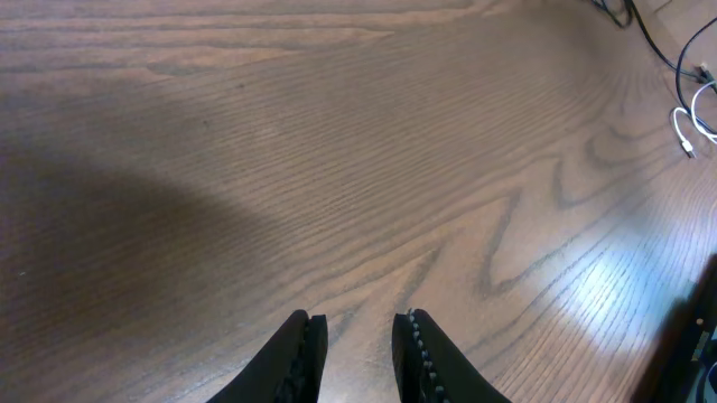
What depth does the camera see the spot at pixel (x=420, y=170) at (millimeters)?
Measured from the camera, the spot at pixel (x=420, y=170) is 287 millimeters away.
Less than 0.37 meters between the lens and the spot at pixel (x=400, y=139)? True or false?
True
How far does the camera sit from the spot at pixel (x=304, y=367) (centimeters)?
The spot at pixel (x=304, y=367) appears at a camera distance of 8.4 centimeters.
